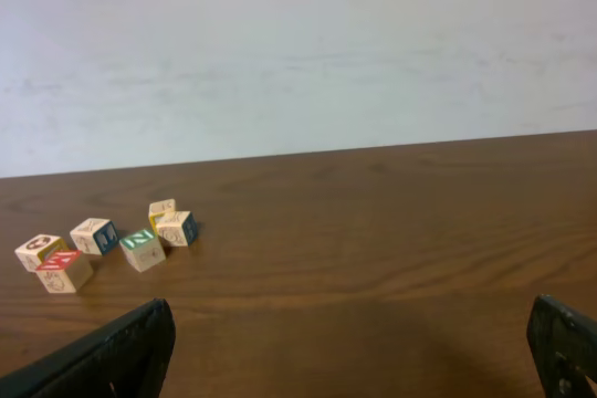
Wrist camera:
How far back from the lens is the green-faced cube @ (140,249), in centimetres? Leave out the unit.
36.5
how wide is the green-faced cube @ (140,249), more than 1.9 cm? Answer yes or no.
yes
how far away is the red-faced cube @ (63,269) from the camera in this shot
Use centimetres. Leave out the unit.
33.8
